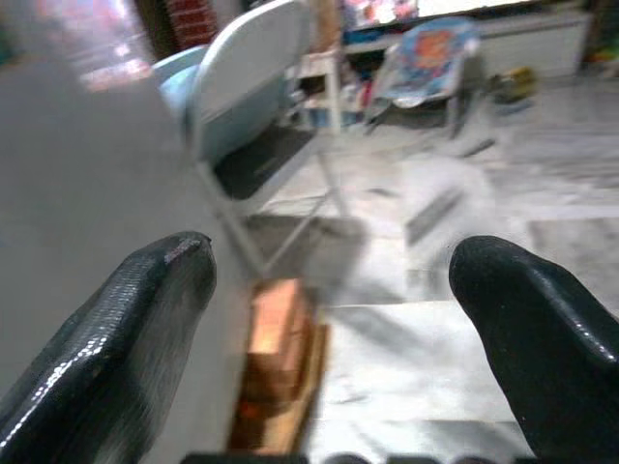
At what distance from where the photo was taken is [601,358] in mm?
61

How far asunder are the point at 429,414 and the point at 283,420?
30.9cm

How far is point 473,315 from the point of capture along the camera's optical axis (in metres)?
0.098

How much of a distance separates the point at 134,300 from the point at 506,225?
4.357 feet

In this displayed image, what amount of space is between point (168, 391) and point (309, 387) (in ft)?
2.748

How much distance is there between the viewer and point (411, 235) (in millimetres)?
1262

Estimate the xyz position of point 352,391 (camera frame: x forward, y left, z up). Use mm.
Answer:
(887, -89, -361)

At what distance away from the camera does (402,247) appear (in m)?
1.224

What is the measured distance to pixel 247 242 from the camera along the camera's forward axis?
0.920 metres

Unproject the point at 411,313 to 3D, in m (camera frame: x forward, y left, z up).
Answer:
(1.025, -0.256, -0.214)

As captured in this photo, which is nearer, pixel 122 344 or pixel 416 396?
pixel 122 344

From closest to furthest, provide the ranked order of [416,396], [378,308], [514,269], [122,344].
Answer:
1. [122,344]
2. [514,269]
3. [416,396]
4. [378,308]

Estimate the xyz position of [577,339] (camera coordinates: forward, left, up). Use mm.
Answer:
(63, -42, -17)

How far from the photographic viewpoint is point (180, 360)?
0.084 m

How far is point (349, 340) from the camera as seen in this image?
3.250 ft

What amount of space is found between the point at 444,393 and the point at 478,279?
87.3 cm

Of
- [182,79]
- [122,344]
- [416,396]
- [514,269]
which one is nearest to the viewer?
[122,344]

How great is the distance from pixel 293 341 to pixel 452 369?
0.367m

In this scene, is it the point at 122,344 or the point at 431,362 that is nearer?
the point at 122,344

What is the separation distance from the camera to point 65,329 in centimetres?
6.2

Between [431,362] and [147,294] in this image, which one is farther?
[431,362]

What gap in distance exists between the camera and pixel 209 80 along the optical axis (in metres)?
0.704

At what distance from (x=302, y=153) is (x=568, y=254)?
79.2cm
